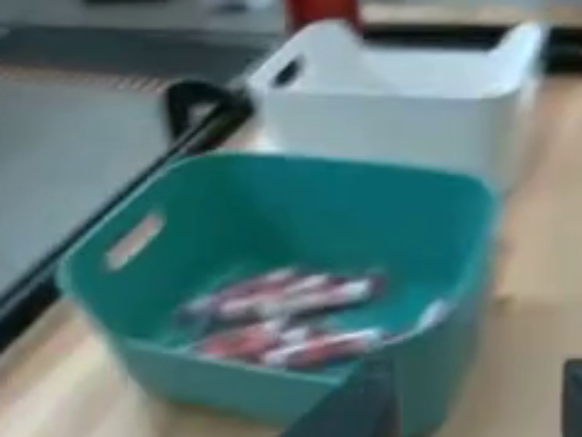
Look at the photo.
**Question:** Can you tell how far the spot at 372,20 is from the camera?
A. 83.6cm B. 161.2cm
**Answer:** A

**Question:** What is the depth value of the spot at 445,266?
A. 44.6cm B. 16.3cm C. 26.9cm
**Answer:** A

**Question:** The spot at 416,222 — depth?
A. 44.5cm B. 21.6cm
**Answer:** A

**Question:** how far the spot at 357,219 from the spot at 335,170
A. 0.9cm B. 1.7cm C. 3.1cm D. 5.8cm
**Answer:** C

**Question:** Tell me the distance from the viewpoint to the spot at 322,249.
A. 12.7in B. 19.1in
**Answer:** B

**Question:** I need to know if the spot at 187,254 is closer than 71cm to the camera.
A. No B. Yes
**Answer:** B

